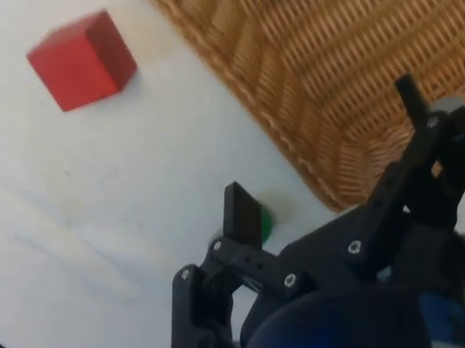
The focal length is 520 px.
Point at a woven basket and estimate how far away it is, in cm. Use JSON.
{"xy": [314, 66], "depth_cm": 38.9}
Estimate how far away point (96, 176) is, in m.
0.485
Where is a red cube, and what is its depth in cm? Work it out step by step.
Location: (84, 64)
Endpoints: (45, 84), (122, 41)
Apparent size = sqrt((122 - 45)^2 + (84 - 41)^2) = 88 px
Physical size: about 6.6 cm
Depth = focal length * physical size / apparent size = 520 * 6.6 / 88 = 39.0 cm
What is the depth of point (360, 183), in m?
0.408
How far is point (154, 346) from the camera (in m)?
0.640
